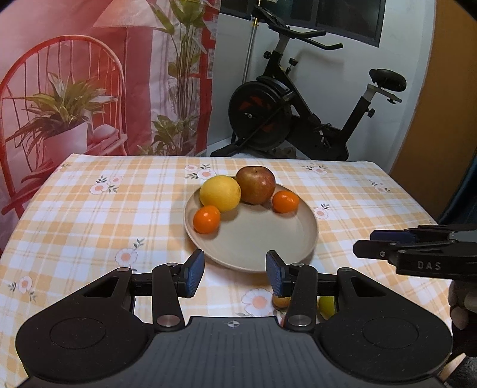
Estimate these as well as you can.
### What's the actual width across the larger yellow fruit at pixel x=219, y=192?
59 mm.

### Does the small orange fruit at pixel x=206, y=221 measure wider than 20 mm across?
Yes.

### What's nearer the camera in this picture, the exercise bike at pixel x=262, y=120 or the small orange fruit at pixel x=206, y=221?
The small orange fruit.

